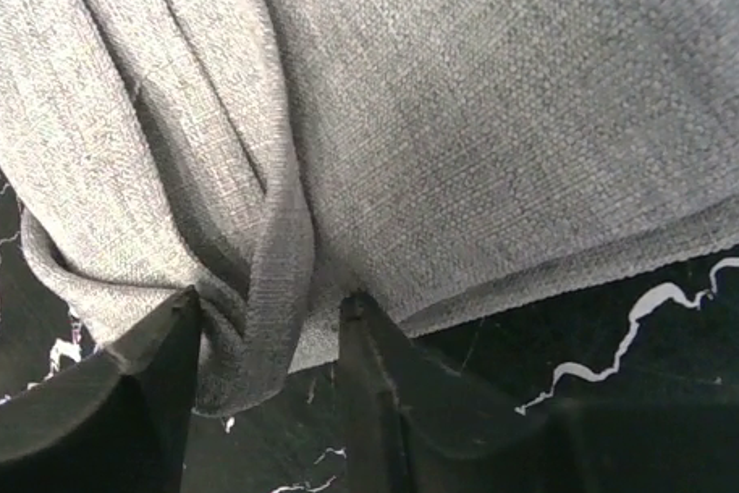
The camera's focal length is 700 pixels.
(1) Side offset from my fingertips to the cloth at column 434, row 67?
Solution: right by 1.2in
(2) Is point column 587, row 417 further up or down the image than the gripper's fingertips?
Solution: down
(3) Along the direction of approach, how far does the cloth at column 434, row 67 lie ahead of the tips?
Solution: 0.5in
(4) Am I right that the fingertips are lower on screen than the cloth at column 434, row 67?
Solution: yes
